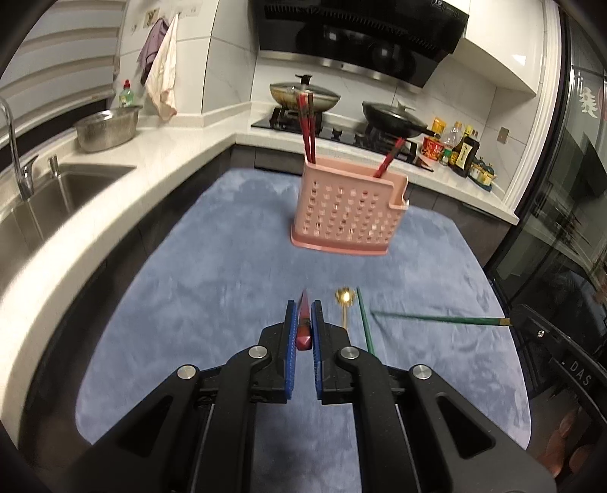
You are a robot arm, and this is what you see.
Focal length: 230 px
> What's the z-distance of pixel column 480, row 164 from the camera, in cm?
98.5 cm or so.
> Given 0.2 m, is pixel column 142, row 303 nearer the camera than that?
nope
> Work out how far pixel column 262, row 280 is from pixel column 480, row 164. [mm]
They're about 1344 mm apart.
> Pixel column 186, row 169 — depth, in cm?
Approximately 47.3 cm.
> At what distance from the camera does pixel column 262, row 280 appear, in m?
The camera is 0.336 m from pixel column 262, row 280.
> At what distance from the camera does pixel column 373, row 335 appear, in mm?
Somewhere near 294 mm.
